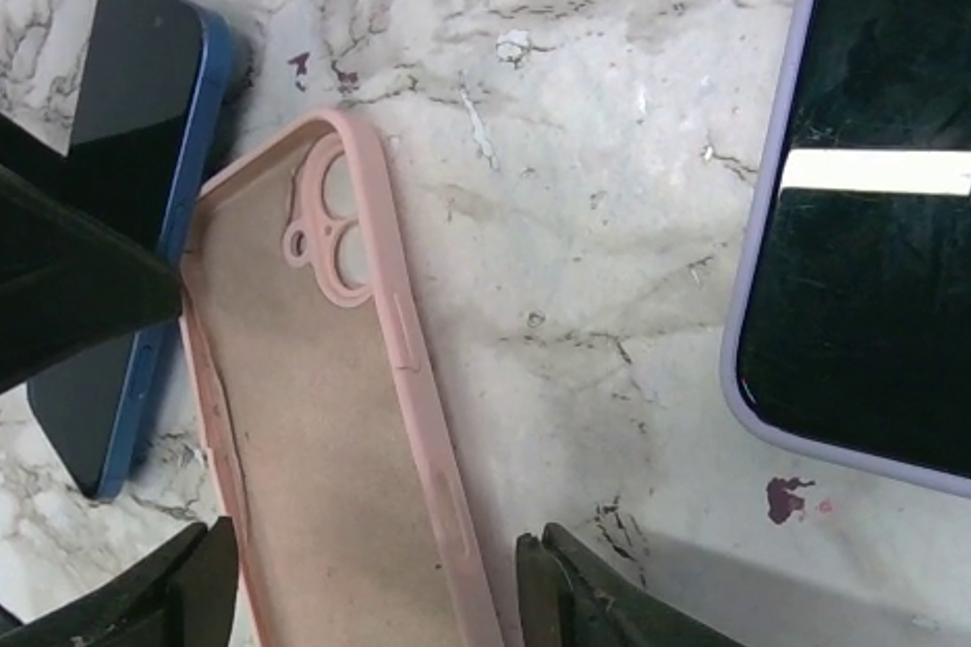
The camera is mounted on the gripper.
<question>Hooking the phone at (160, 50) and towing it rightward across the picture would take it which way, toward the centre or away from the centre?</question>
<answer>Toward the centre</answer>
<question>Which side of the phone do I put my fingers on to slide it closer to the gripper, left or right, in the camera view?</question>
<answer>Left</answer>
